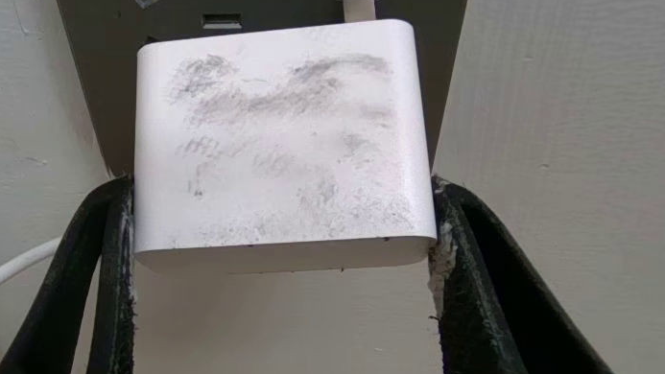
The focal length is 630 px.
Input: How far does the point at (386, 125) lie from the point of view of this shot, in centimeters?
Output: 12.6 centimeters or so.
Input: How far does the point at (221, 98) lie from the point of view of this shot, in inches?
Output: Approximately 5.0 inches.
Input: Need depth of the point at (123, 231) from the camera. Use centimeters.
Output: Its depth is about 11.1 centimeters.
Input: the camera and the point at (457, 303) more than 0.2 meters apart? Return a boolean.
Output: False
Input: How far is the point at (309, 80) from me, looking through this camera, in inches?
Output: About 5.1 inches.
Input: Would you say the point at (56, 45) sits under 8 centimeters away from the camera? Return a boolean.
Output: False
